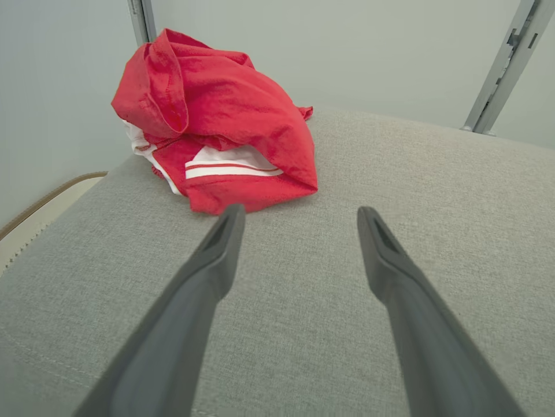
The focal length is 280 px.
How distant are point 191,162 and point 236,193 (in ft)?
0.167

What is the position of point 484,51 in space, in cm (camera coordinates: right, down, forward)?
(53.6, -40.5, 67.2)

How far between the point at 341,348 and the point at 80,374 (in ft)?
0.612

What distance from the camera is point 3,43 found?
461mm

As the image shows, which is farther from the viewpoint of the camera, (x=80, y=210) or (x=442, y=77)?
(x=442, y=77)

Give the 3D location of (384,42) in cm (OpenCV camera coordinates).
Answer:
(28.6, -44.5, 72.1)

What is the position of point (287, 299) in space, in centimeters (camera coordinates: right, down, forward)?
(0.8, 7.1, 22.3)

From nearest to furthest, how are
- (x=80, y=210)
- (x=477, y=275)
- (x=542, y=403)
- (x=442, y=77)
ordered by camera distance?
1. (x=542, y=403)
2. (x=477, y=275)
3. (x=80, y=210)
4. (x=442, y=77)

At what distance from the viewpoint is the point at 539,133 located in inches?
29.37

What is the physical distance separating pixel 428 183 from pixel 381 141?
106 mm

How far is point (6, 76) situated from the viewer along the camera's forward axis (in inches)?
18.81

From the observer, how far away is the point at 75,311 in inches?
8.69

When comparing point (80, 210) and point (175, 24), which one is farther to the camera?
point (175, 24)

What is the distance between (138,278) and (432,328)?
0.759ft

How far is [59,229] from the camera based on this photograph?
282 millimetres

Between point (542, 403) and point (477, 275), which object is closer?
point (542, 403)

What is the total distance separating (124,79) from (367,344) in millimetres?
331

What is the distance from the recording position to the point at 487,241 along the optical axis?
0.860 ft

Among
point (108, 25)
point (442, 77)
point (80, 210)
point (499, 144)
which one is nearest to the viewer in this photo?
point (80, 210)

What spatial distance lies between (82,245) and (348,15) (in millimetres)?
787

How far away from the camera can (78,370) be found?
0.203m

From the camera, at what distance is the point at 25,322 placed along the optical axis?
0.725 ft

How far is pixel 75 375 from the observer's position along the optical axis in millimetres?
202
